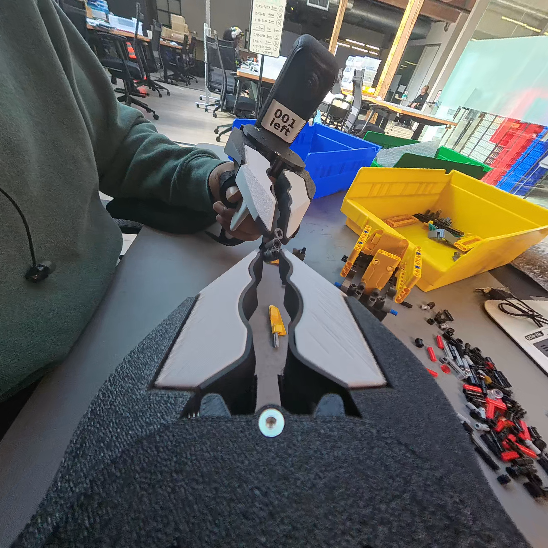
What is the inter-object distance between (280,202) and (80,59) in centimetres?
27.9

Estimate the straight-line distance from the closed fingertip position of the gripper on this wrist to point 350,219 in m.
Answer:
0.320

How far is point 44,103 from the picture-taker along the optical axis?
18.8 centimetres

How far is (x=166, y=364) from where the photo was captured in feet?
0.224

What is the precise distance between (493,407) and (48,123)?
1.510ft

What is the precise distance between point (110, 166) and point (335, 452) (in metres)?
0.408

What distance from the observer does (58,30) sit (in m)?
0.203

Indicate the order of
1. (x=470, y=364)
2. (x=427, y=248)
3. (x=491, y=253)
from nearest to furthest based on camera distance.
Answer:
(x=470, y=364)
(x=491, y=253)
(x=427, y=248)

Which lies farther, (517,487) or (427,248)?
(427,248)

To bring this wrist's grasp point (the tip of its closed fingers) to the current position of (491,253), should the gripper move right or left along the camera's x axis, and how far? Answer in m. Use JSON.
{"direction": "right", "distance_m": 0.294}

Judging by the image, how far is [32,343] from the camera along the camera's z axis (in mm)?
152

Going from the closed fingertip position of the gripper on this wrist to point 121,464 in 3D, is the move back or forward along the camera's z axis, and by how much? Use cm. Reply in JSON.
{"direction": "back", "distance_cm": 10.8}

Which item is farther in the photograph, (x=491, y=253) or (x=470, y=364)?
(x=491, y=253)

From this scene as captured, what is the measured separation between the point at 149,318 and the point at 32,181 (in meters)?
0.137

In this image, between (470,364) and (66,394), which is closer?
(66,394)

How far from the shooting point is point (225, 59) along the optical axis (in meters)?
3.086

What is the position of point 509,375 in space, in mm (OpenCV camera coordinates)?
(257, 110, 251)

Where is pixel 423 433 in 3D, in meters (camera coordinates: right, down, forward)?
(0.035, 0.037, 0.054)

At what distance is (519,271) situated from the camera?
1.420 ft

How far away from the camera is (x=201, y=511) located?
40 mm

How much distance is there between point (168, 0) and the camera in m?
4.576

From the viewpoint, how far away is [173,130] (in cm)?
292.1

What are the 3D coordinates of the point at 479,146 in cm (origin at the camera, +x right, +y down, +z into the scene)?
(363.3, -225.1, 406.1)

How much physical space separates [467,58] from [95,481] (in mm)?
6605

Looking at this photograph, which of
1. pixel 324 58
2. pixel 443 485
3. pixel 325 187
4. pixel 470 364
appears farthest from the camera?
pixel 325 187

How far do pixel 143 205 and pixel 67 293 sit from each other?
7.58 inches

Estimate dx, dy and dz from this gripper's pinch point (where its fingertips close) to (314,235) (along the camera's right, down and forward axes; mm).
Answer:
(70, -51, 241)
